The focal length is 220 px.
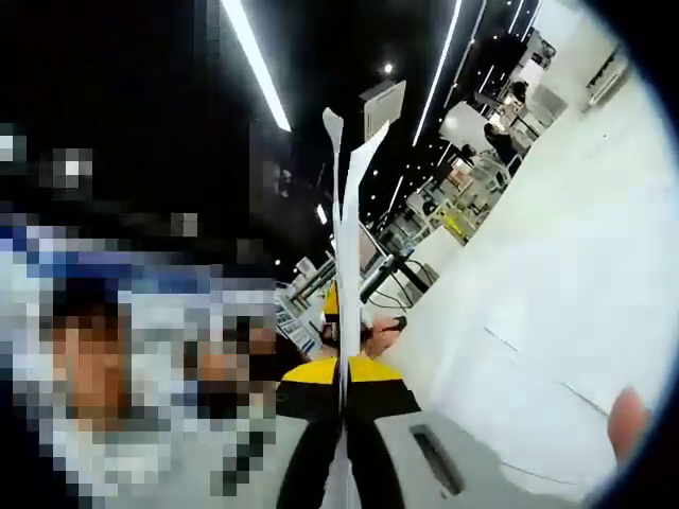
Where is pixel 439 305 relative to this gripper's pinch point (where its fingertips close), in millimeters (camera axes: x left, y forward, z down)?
(-186, 280, 42)

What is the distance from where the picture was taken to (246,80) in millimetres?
1496

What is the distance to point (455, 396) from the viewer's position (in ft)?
0.515

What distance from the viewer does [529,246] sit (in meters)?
0.236

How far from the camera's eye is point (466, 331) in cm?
24.1

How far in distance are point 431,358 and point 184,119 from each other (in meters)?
2.411

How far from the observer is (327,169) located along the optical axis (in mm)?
752

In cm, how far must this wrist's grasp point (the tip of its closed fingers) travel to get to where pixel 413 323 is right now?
37.3

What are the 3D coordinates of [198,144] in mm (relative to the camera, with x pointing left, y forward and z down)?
(1451, 1735, -1156)

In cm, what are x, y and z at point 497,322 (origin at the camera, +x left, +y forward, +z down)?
(-17.3, 19.5, 7.3)

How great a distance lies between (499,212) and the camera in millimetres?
514

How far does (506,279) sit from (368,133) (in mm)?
3668

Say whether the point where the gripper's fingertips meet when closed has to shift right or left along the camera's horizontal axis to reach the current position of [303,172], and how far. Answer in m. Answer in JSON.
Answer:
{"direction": "left", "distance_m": 0.152}

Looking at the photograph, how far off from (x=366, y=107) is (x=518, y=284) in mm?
3243

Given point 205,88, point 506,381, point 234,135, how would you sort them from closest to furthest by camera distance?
point 506,381, point 205,88, point 234,135

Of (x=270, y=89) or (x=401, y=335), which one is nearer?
(x=401, y=335)

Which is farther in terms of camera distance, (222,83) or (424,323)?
(222,83)

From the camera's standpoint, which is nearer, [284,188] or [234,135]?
[284,188]

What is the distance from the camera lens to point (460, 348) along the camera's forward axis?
8.72 inches

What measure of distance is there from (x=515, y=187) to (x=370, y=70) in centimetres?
304.3

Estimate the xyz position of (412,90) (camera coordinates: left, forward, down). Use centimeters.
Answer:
(-134.7, 317.5, -313.9)

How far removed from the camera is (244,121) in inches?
74.99

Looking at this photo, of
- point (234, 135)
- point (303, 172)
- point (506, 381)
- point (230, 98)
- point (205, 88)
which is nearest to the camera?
point (506, 381)

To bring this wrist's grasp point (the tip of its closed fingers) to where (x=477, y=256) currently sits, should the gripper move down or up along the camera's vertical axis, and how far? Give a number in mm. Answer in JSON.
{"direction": "up", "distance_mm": 58}

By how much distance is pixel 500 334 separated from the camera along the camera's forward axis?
175mm

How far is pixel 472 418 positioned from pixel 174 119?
2.450 metres

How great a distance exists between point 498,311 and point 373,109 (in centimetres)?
344.0
